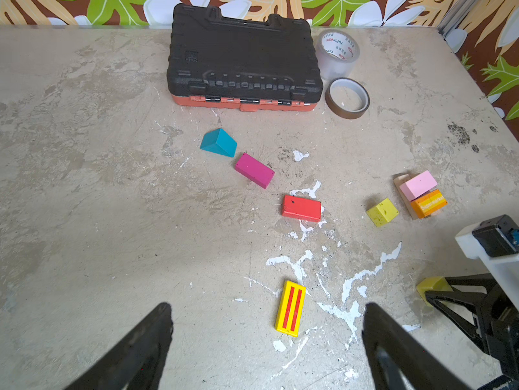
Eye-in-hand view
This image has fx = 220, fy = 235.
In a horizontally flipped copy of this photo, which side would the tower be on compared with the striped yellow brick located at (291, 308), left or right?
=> left
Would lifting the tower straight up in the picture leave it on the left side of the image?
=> no
